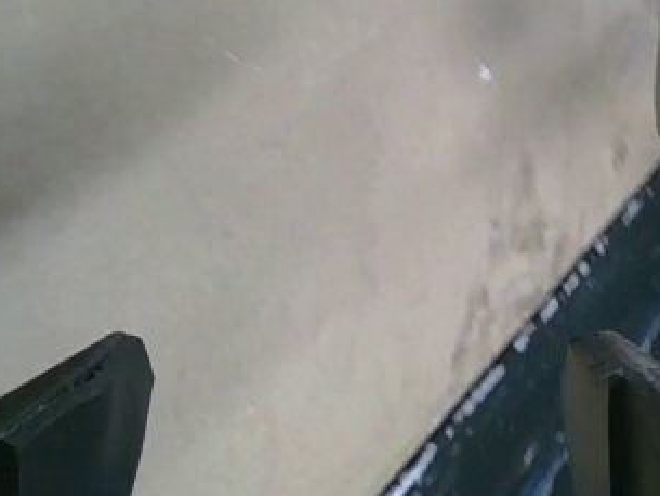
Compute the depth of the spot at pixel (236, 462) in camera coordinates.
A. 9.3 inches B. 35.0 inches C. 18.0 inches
A
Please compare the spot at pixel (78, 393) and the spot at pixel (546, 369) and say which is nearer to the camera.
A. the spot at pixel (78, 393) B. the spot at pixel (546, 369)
A
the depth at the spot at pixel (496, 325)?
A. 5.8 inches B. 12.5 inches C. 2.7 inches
B
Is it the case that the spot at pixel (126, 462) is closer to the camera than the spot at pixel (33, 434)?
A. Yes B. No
B
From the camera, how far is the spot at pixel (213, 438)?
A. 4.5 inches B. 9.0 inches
B
